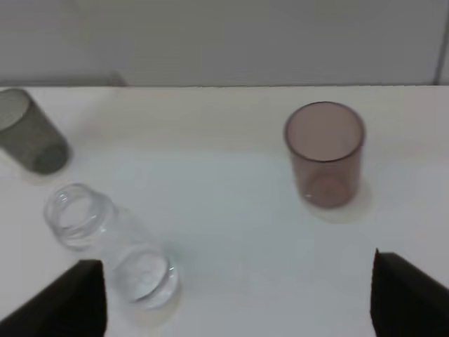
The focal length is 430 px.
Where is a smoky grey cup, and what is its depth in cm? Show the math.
Pixel: (31, 134)
Endpoints: (5, 150), (46, 117)
Apparent size = √((46 - 5)² + (150 - 117)²) = 53 px
Actual size ≈ 6.1 cm
Depth = focal length × actual size / apparent size = 430 × 6.1 / 53 = 49.5 cm
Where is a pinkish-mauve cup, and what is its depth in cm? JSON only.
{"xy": [324, 155], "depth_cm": 45.2}
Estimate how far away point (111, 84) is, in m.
0.657
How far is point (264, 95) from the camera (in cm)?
57.2
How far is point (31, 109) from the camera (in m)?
0.497
